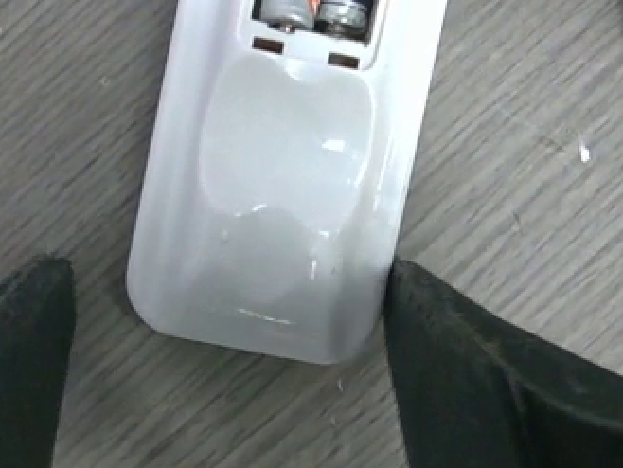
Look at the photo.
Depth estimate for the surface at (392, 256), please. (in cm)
around 14.8 cm

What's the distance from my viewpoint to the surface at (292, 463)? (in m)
around 0.160 m

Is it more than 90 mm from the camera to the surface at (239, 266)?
yes

